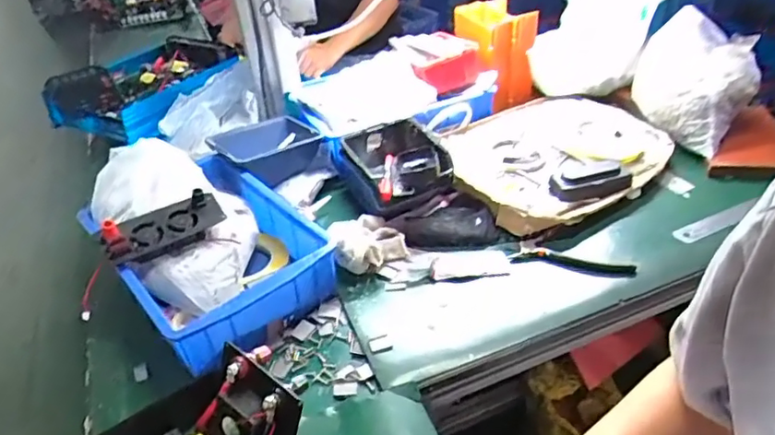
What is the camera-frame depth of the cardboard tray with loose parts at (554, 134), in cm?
83.6
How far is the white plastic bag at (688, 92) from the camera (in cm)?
84.7
